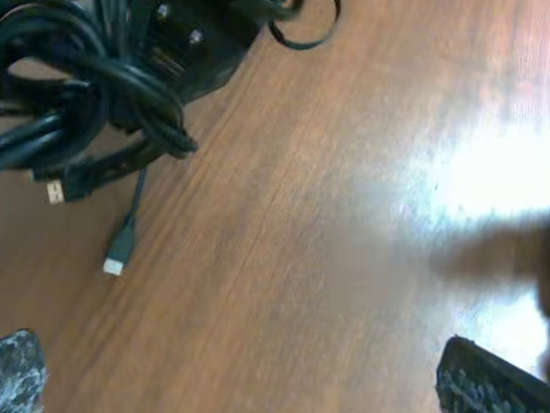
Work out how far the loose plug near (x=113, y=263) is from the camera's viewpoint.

about 13.1 inches

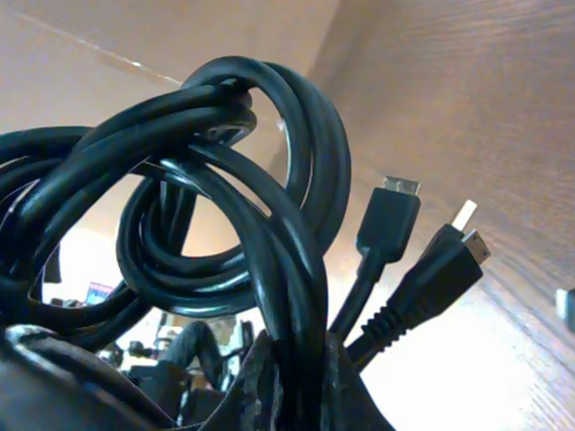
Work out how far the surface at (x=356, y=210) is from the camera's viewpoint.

about 17.5 inches

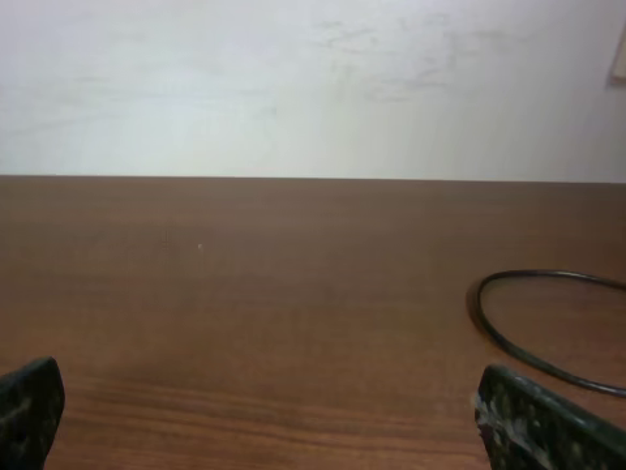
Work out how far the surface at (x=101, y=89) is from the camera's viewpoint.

about 22.6 inches

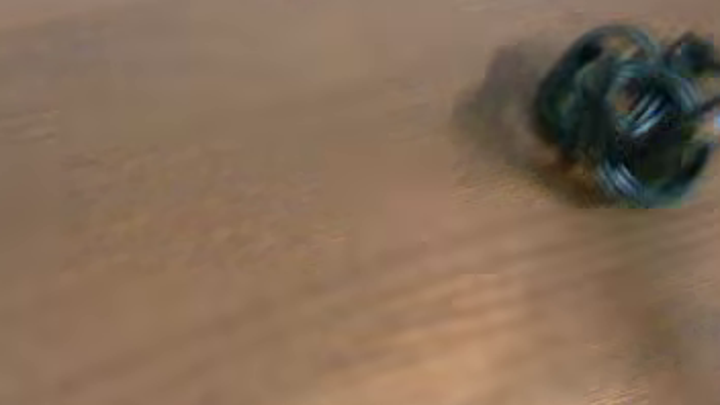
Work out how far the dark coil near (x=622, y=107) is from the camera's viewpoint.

about 14.8 inches

